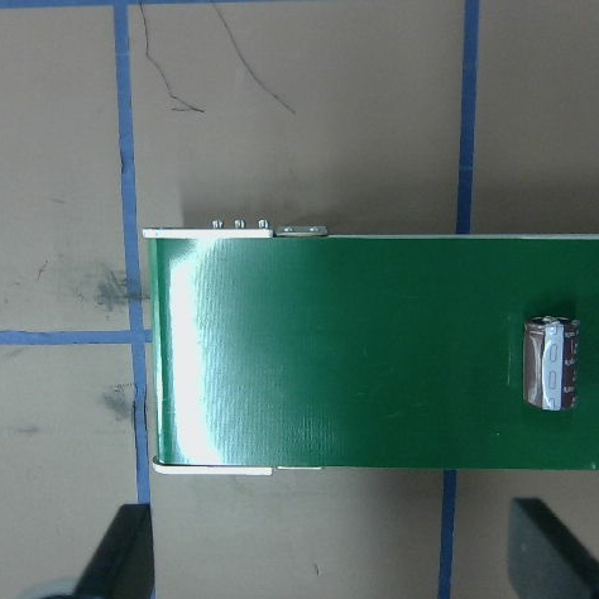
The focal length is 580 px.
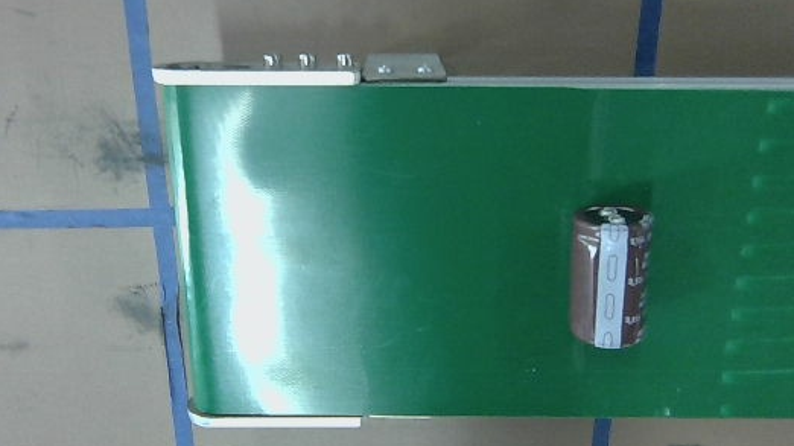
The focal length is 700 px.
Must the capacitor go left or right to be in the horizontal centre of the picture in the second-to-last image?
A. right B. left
B
